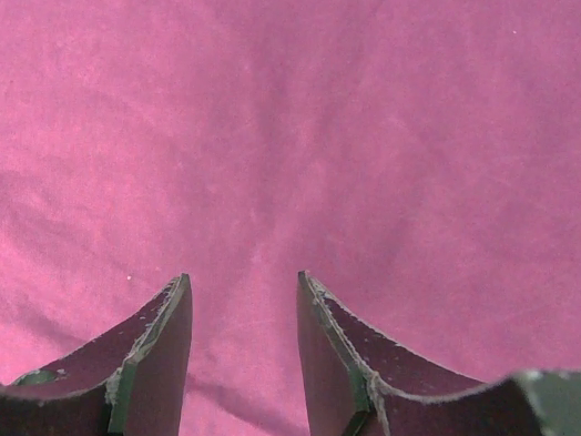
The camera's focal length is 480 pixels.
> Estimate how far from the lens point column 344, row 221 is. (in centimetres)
Somewhere near 22.9 centimetres.
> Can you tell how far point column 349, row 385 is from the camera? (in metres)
That's 0.073 metres.
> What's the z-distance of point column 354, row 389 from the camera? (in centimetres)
7.0 centimetres, roughly.
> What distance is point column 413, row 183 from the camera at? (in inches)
9.1 inches or so.
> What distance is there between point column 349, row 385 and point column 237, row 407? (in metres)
~0.171 metres
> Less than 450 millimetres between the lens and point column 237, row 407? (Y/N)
Y
